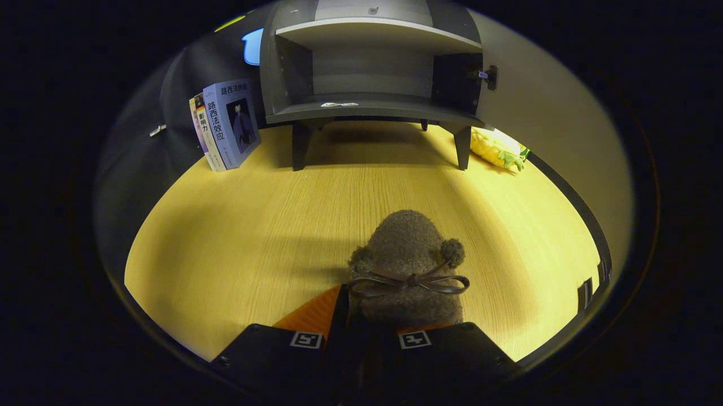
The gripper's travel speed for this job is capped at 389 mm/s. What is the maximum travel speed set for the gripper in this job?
The maximum travel speed is 389 mm/s.
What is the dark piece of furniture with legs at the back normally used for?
It is normally used for storing or displaying things.
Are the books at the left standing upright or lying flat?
The books are standing upright.
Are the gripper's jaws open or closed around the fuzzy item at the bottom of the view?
Open, on either side of it
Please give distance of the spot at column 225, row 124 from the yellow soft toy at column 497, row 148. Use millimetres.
592
